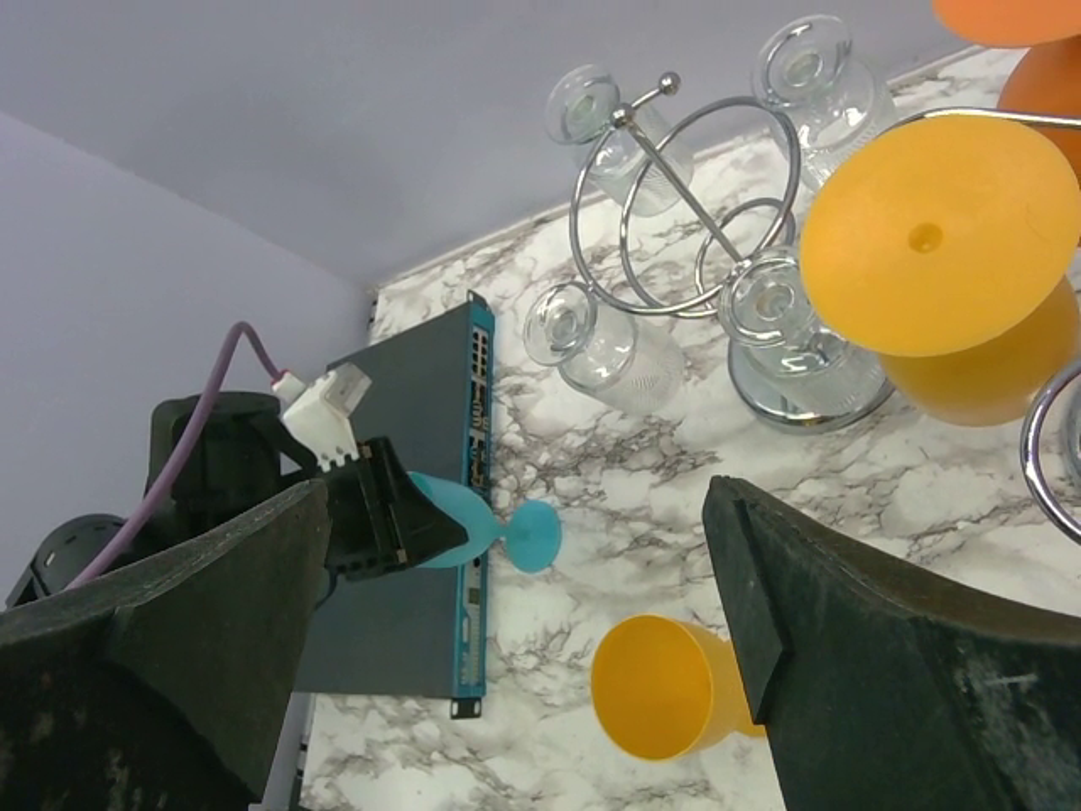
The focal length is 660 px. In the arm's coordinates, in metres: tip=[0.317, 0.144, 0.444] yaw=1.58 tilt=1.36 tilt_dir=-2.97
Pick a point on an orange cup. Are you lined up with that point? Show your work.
Orange cup: pixel (666, 685)
Going straight down, the gripper lands at: (918, 641)
Offset right in the picture: about -0.137 m
Offset up in the picture: about -0.026 m
Picture right, in the arm's axes = (cos(yaw), sin(yaw)) = (cos(1.58), sin(1.58)) = (-0.009, 1.000)
Picture up, in the arm's axes = (-sin(yaw), cos(yaw)) = (-1.000, -0.009)
Move = offset right * picture right + offset up * picture up = -0.137 * (-0.009, 1.000) + (-0.026) * (-1.000, -0.009) = (0.027, -0.137) m
Target = tip + move = (0.317, 0.144) + (0.027, -0.137) = (0.344, 0.007) m
Distance to move = sqrt(0.027^2 + (-0.137)^2) = 0.140 m
Lined up (within 0.02 m)? 0.140 >= 0.02, so no
